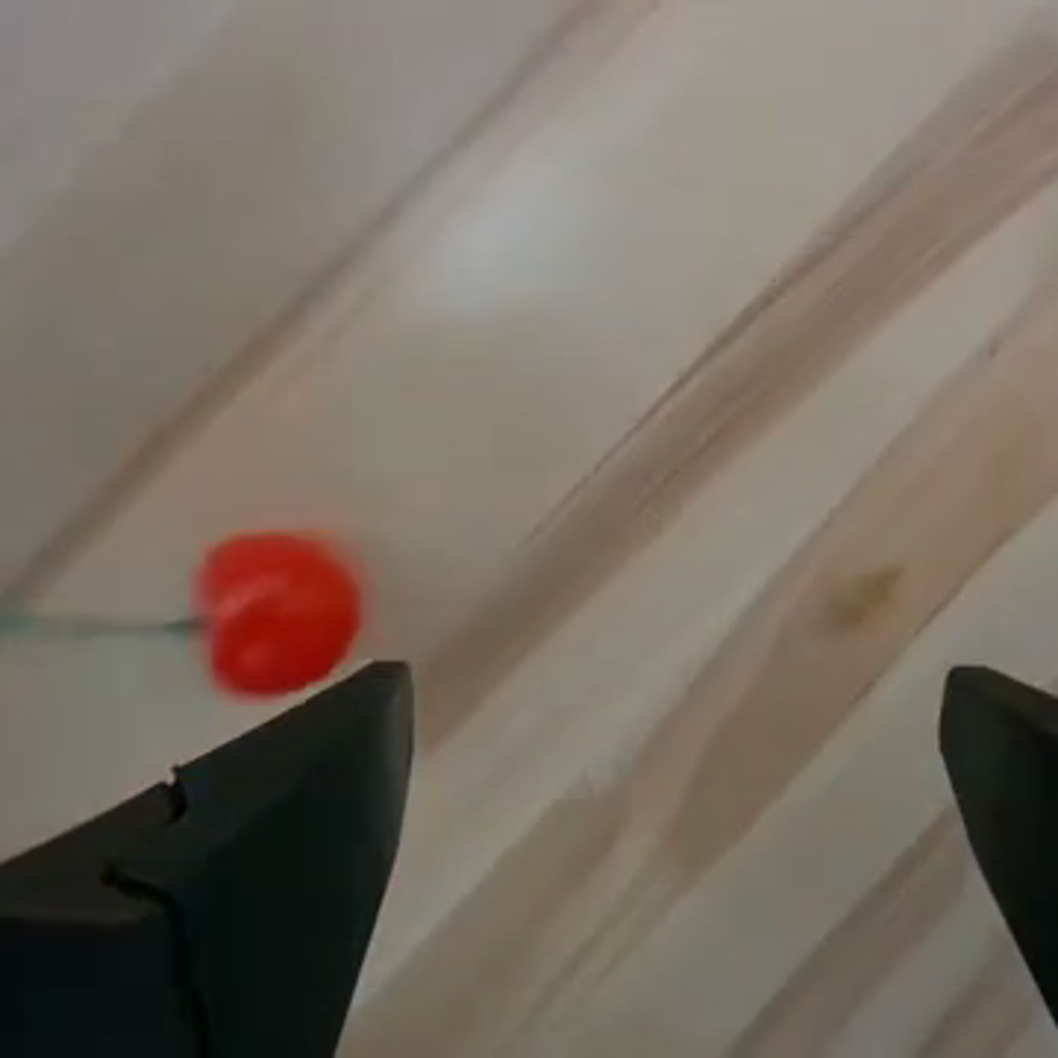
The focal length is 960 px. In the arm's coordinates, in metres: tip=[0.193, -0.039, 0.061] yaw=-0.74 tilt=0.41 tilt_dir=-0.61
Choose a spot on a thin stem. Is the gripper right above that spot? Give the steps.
Thin stem: at (119, 624)
Spot straight below the gripper: (508, 547)
Gap right in the image ~ -0.063 m
Gap up in the image ~ -0.006 m
Image right, in the arm's axes = (cos(yaw), sin(yaw)) = (cos(-0.74), sin(-0.74)) = (0.738, -0.674)
Image up, in the arm's axes = (-sin(yaw), cos(yaw)) = (0.674, 0.738)
Move = gap right * image right + gap up * image up = -0.063 * (0.738, -0.674) + (-0.006) * (0.674, 0.738) = (-0.051, 0.038) m
Goal = tip + move = (0.193, -0.039) + (-0.051, 0.038) = (0.142, -0.001) m
Distance to move = sqrt((-0.051)**2 + 0.038**2) = 0.064 m
Lined up (within 0.02 m)? 0.064 >= 0.02, so no
